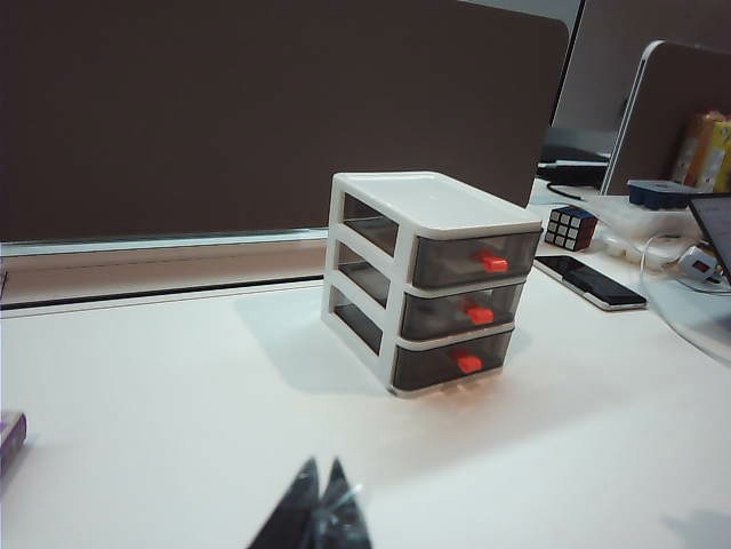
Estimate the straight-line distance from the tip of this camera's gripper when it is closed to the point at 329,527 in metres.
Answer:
0.257

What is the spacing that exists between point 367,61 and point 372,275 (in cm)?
35.4

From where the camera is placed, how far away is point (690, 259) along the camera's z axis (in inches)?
31.66

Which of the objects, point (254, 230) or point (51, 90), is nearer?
point (51, 90)

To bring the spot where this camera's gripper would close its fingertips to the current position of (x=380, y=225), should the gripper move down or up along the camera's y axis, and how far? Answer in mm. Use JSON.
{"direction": "up", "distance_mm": 84}

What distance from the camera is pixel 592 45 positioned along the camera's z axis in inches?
47.18

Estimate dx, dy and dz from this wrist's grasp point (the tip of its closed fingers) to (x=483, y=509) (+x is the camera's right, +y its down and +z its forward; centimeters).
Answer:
(8.3, 12.0, 25.8)

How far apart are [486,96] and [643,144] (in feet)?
1.292

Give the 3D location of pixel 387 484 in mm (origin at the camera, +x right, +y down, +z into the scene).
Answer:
(9, 146, 364)

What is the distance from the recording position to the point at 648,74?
0.955 meters

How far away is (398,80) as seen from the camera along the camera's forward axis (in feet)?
2.421

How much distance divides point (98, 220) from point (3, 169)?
0.108 m

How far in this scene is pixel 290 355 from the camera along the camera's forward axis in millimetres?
498

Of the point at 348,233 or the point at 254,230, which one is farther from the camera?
the point at 254,230

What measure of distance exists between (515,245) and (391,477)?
213 millimetres

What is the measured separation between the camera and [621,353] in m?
0.579

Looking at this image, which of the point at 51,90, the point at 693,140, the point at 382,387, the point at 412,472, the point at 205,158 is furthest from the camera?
the point at 693,140

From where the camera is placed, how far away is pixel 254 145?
0.685 metres

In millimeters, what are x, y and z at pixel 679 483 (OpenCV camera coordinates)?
(233, 159, 400)

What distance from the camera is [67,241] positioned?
25.34 inches

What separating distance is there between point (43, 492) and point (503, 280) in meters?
0.368

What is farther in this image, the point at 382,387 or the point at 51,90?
the point at 51,90

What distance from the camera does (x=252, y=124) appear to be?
67.2cm

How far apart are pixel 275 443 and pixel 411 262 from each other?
0.563ft

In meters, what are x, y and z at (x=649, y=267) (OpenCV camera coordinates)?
(0.436, -0.014, 0.829)

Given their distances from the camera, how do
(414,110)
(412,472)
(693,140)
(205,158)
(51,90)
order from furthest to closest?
1. (693,140)
2. (414,110)
3. (205,158)
4. (51,90)
5. (412,472)

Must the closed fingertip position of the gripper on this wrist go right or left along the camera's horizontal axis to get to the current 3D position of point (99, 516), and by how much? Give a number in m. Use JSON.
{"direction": "left", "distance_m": 0.156}
